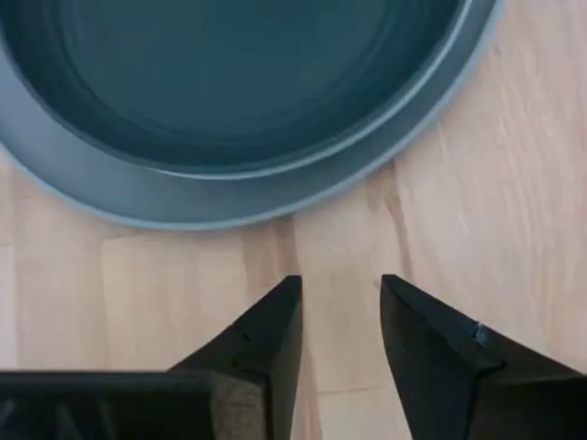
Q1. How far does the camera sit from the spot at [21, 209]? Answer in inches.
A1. 7.9 inches

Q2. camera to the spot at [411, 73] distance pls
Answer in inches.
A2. 6.1 inches

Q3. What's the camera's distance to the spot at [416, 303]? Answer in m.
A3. 0.085 meters

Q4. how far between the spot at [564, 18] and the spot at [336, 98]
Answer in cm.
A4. 10.8 centimeters

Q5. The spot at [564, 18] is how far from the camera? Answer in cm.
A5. 17.0 centimeters

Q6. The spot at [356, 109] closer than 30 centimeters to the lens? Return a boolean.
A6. True

